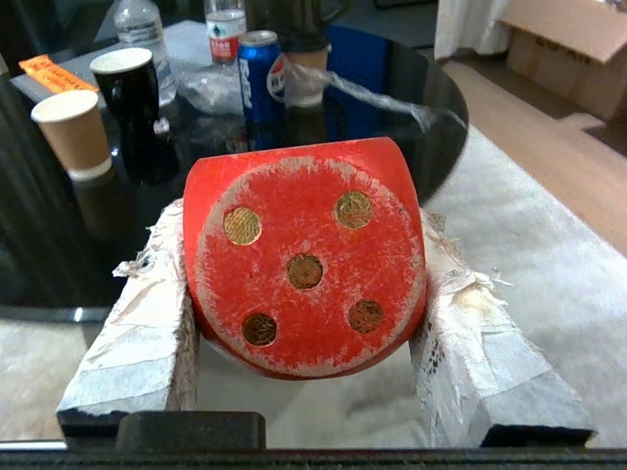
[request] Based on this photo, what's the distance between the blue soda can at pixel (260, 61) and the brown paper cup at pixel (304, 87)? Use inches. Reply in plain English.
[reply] The blue soda can at pixel (260, 61) and the brown paper cup at pixel (304, 87) are 3.5 in apart.
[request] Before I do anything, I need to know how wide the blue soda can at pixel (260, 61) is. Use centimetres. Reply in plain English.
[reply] From the image, the width of the blue soda can at pixel (260, 61) is estimated at 6.3 cm.
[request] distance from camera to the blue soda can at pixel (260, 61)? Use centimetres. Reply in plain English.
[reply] Seen from the camera, the blue soda can at pixel (260, 61) lies at a depth of 57.7 cm.
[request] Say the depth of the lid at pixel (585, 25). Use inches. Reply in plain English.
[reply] The lid at pixel (585, 25) lies at roughly 51.6 in from the camera.
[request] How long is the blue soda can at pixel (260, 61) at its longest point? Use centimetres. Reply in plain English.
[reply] Based on the photo, the length of the blue soda can at pixel (260, 61) is estimated at 12.7 cm.
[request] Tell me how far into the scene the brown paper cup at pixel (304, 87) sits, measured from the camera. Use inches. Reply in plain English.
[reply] Along the camera's viewing axis, the brown paper cup at pixel (304, 87) is 25.0 in out.
